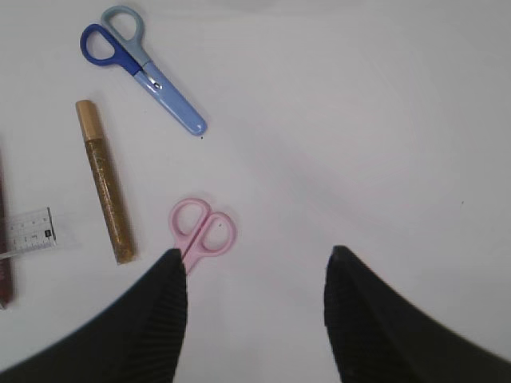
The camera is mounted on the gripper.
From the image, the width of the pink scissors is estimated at 1.7 inches.
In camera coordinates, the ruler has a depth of 11.7 inches.
